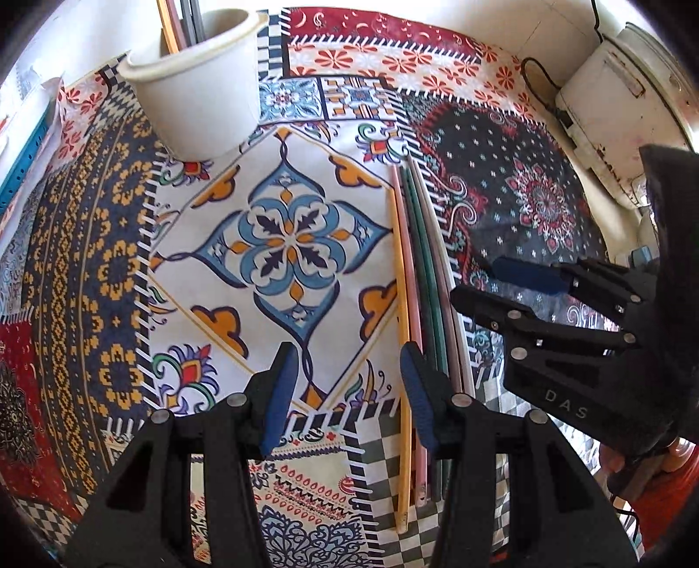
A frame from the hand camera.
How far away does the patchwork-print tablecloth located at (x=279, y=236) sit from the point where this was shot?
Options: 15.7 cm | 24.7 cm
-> 15.7 cm
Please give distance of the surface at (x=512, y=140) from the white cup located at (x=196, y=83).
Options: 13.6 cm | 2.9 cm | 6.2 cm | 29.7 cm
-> 29.7 cm
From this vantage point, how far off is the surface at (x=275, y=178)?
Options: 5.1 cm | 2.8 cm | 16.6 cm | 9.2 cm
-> 16.6 cm
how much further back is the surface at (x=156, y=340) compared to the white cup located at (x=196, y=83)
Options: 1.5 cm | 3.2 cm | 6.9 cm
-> 3.2 cm
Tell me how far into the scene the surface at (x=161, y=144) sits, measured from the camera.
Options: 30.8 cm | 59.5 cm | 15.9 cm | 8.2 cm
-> 15.9 cm
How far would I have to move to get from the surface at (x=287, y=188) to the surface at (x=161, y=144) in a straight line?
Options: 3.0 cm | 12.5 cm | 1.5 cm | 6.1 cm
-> 12.5 cm
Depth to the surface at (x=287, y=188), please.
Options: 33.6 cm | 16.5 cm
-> 16.5 cm
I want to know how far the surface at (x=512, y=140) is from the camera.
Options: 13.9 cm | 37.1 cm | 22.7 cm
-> 22.7 cm
